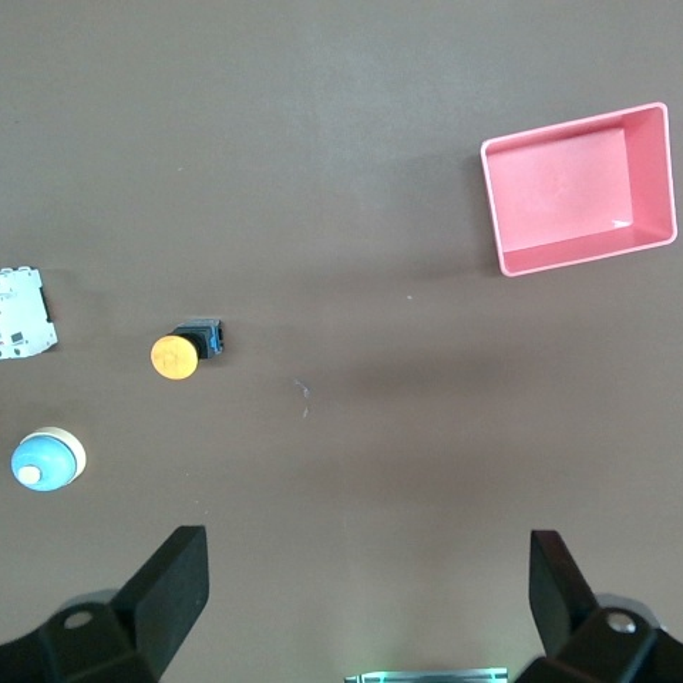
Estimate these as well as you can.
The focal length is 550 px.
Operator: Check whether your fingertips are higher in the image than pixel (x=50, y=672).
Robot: yes
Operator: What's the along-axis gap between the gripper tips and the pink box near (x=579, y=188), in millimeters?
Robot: 355
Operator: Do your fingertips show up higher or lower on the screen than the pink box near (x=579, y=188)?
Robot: lower
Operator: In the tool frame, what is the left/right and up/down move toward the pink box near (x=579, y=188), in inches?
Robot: 6.6 right, 6.3 up
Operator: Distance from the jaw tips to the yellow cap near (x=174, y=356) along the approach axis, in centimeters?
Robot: 30.9
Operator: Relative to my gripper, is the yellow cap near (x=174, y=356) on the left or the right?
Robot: left
